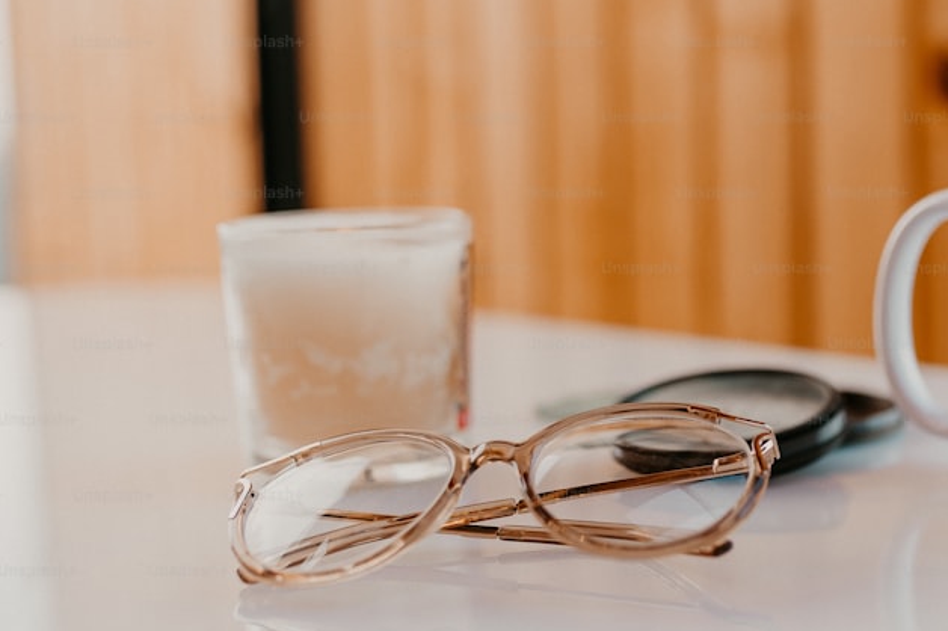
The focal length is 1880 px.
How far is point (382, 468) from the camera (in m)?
0.491
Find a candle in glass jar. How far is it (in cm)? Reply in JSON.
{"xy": [346, 320], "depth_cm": 54.9}
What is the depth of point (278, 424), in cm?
55.4
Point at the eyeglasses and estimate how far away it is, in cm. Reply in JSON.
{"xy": [560, 489], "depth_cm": 48.6}
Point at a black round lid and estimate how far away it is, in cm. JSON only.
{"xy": [766, 403], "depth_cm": 57.9}
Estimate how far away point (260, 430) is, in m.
0.557
